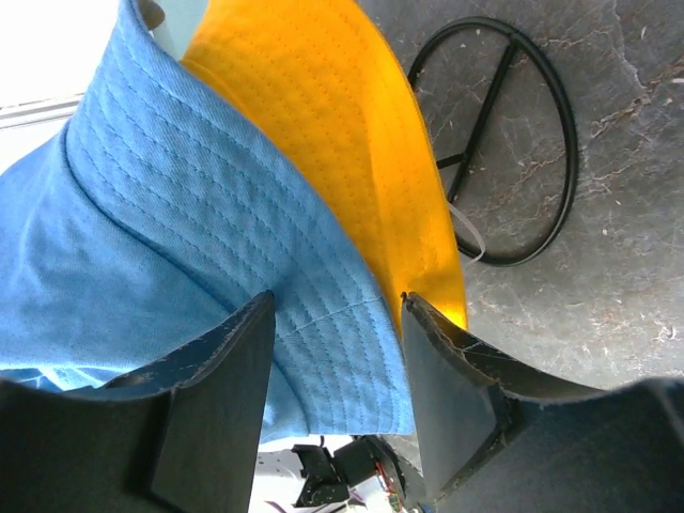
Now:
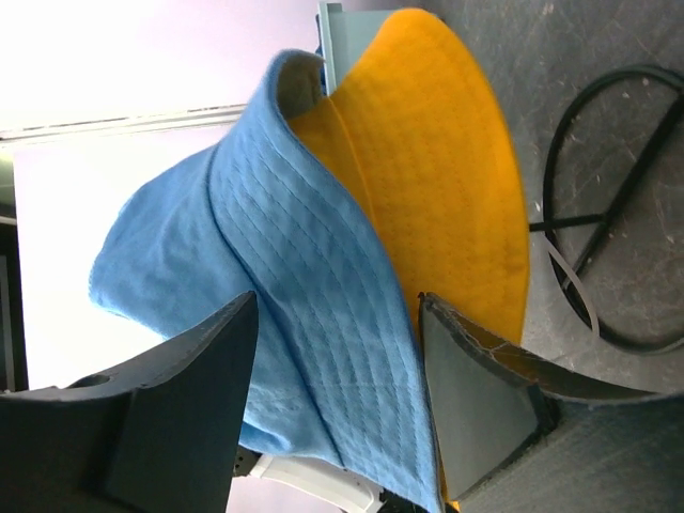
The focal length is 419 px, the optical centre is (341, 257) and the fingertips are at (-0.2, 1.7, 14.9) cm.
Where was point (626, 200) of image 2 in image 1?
[479, 138]
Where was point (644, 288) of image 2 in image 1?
[507, 209]
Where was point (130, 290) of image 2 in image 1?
[6, 334]
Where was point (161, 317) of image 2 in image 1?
[70, 347]
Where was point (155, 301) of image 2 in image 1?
[52, 332]
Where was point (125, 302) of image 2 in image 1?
[6, 353]
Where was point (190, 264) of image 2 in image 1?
[83, 272]
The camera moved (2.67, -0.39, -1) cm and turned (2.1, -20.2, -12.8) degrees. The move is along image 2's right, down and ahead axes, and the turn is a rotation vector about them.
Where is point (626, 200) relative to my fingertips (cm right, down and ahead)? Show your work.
In image 1: (479, 138)
Lens distortion: small
With the camera's turn undone = (479, 138) rotated by (-2.1, 20.2, 12.8) degrees = (699, 189)
Shift in x = 699 − 626 = 73 px
Pixels from centre = 699 − 341 = 358 px
Depth = (focal length × move right − pixels from centre × move ahead) / shift = (419 × 2.67 − 358 × (-1)) / 73 = (1118.73 − (-358)) / 73 = 1476.73 / 73 = 20.2 cm
Right of the camera ≈ 13.9 cm
Down from the camera ≈ -2.8 cm
Offset = (right, down, depth) − fingertips = (13.9, -2.8, 20.2) − (-0.2, 1.7, 14.9) = (14.1, -4.5, 5.3) cm
Would the fingertips close on that exact spot? no
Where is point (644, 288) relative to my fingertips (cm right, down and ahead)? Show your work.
In image 1: (507, 209)
Lens distortion: small
With the camera's turn undone = (507, 209) rotated by (-2.1, 20.2, 12.8) degrees = (721, 281)
Shift in x = 721 − 644 = 77 px
Pixels from centre = 721 − 341 = 380 px
Depth = (focal length × move right − pixels from centre × move ahead) / shift = (419 × 2.67 − 380 × (-1)) / 77 = (1118.73 − (-380)) / 77 = 1498.73 / 77 = 19.5 cm
Right of the camera ≈ 14.3 cm
Down from the camera ≈ 1.4 cm
Offset = (right, down, depth) − fingertips = (14.3, 1.4, 19.5) − (-0.2, 1.7, 14.9) = (14.5, -0.3, 4.6) cm
Would the fingertips close on that exact spot? no
